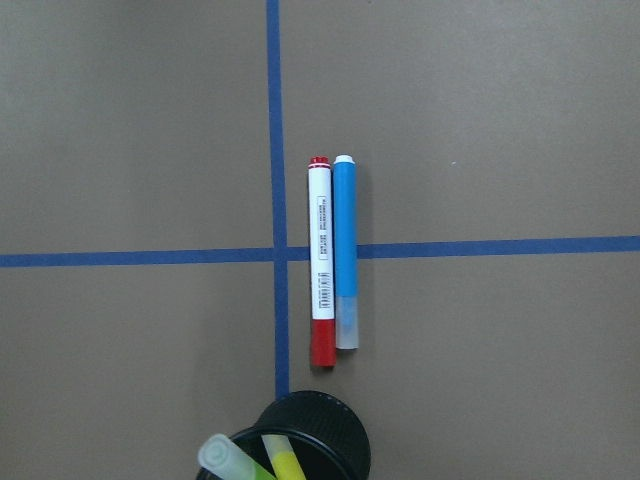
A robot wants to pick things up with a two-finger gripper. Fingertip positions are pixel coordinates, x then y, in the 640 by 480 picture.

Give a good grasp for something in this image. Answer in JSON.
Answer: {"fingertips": [[297, 259], [372, 258]]}

